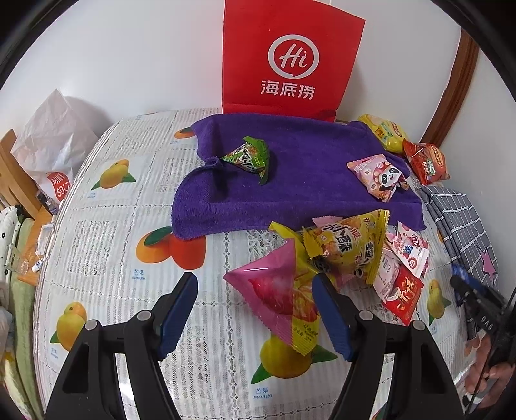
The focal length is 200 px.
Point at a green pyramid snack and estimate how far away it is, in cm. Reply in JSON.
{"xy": [250, 158], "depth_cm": 23.9}
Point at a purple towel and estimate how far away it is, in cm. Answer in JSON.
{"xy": [290, 181], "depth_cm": 27.1}
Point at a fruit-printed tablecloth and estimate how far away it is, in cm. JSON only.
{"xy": [106, 246], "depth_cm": 19.2}
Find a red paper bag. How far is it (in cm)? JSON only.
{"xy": [290, 58], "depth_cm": 22.9}
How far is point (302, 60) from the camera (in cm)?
23.0
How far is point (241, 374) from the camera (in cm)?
14.0
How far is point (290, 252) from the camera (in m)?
0.150
